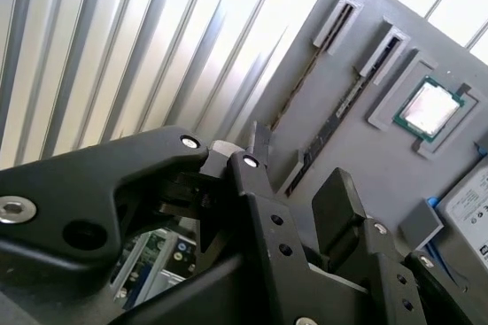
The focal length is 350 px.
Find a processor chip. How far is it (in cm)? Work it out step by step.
Pixel: (431, 105)
Endpoints: (412, 131), (445, 89)
Size in the image = sqrt((445 - 412)^2 + (131 - 89)^2) = 53 px
True size: about 3.6 cm
Distance from the camera = focal length * true size / size in the image = 350 * 3.6 / 53 = 23.8 cm
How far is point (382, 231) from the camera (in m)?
0.127
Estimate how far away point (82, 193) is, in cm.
6.8
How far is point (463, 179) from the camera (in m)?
0.277
